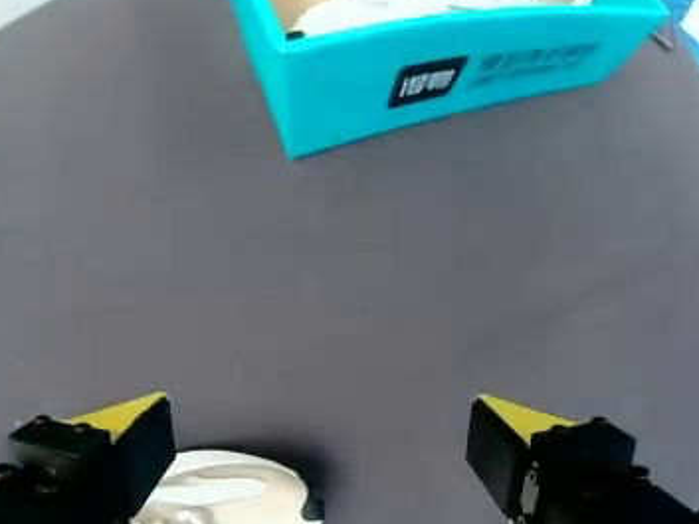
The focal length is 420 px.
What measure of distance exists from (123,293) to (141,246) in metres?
0.04

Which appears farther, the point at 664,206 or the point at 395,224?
the point at 664,206

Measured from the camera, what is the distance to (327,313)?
0.31 meters

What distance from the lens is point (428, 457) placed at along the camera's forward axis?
0.980 feet

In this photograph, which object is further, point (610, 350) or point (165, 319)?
point (610, 350)

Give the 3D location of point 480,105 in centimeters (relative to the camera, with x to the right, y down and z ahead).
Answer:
(11.9, -14.0, 34.5)

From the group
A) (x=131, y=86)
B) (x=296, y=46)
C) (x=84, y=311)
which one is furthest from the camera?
(x=131, y=86)

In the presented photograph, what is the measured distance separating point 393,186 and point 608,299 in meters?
0.23

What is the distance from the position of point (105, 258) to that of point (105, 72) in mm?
189

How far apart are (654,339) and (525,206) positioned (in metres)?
0.20

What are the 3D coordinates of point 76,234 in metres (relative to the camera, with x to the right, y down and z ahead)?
(-0.230, -0.022, 0.297)

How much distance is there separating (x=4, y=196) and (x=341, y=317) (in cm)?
33.6

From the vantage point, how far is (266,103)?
1.100ft

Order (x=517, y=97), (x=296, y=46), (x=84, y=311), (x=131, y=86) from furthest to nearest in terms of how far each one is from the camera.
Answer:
(x=517, y=97), (x=131, y=86), (x=84, y=311), (x=296, y=46)

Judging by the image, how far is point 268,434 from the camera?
289 millimetres

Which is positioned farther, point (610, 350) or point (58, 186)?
point (610, 350)

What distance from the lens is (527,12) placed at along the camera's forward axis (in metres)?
0.22

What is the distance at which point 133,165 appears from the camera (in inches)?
12.32

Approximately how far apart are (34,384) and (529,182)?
0.47 m

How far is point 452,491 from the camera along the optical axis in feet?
0.97

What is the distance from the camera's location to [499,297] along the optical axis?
0.33 m

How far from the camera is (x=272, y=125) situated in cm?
33.2

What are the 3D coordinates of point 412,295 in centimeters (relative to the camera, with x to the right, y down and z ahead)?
(4.9, 2.6, 32.0)
